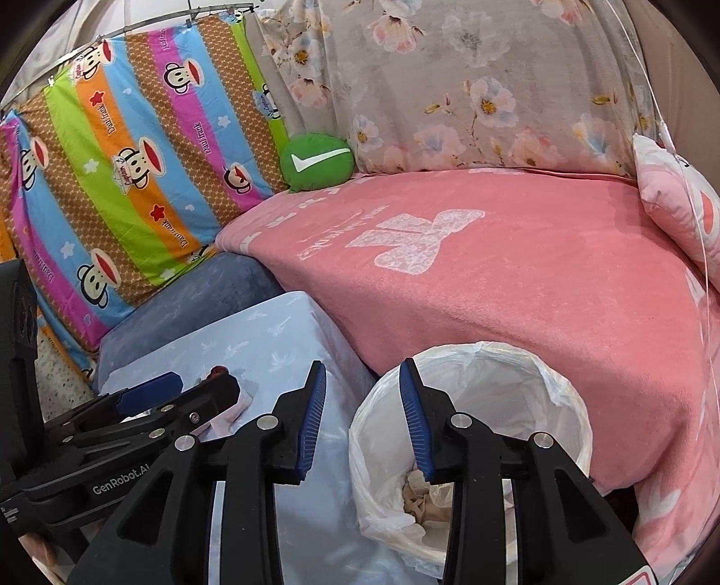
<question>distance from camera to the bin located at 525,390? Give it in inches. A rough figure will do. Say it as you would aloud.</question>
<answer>eleven inches</answer>
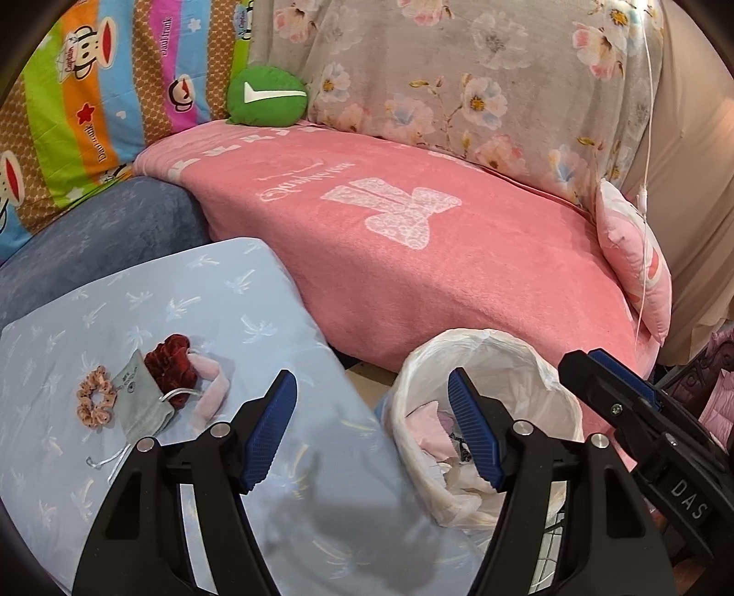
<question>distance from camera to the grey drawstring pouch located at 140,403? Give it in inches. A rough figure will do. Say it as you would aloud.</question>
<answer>eight inches</answer>
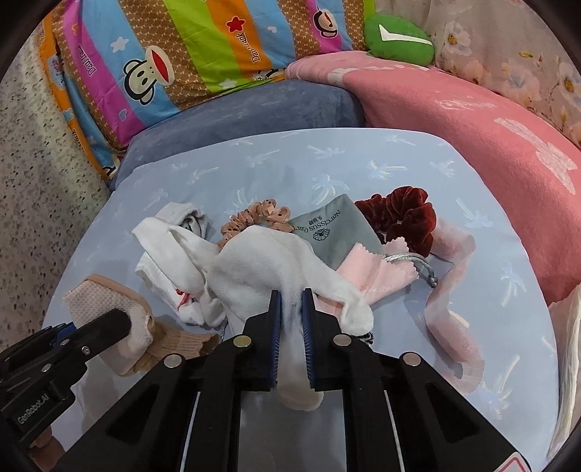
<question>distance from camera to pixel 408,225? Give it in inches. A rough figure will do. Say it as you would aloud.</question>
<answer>six inches</answer>
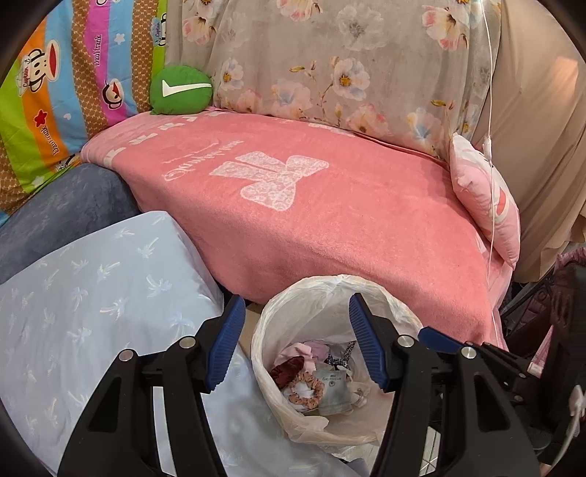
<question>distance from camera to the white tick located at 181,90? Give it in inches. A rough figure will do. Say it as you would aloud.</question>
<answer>thirty-three inches</answer>
